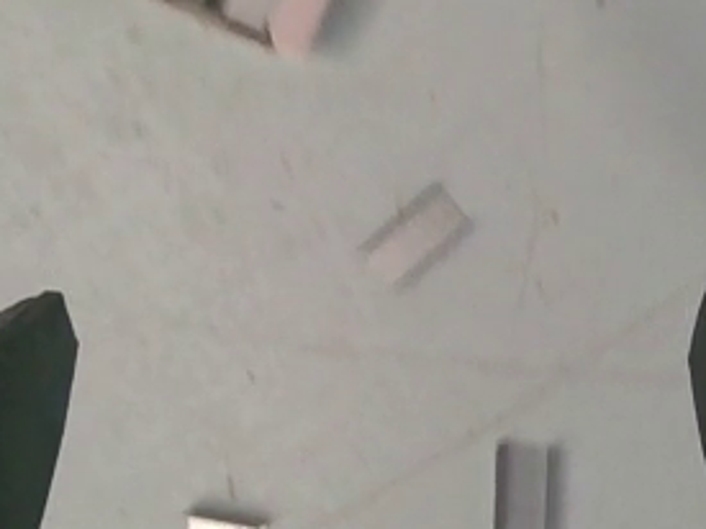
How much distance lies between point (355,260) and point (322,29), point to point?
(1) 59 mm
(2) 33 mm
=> (1)
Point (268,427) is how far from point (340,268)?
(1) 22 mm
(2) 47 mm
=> (2)
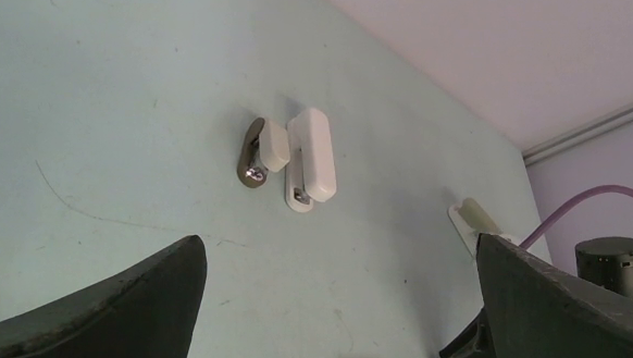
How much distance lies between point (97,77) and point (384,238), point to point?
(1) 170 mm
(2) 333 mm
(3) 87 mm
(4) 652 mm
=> (2)
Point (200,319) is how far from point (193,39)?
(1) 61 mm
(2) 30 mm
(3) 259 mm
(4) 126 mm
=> (3)
